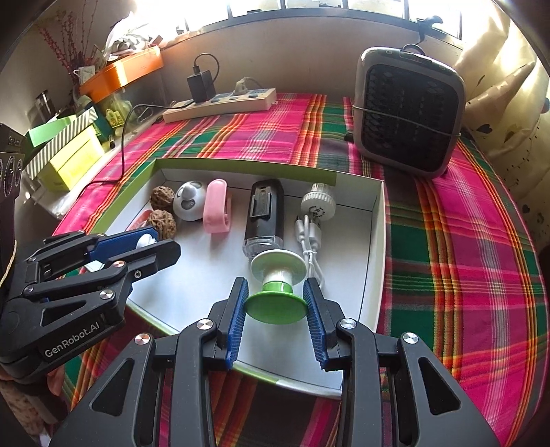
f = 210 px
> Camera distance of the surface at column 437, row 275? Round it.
roughly 5 inches
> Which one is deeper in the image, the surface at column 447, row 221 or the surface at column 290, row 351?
the surface at column 447, row 221
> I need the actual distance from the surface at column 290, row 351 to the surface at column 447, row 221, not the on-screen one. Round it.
roughly 7 inches
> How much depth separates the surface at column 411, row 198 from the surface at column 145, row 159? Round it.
roughly 5 inches
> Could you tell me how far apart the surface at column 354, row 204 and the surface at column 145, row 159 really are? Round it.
roughly 13 inches
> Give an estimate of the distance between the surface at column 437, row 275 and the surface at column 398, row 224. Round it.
roughly 2 inches
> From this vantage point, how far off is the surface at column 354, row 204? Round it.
roughly 7 inches
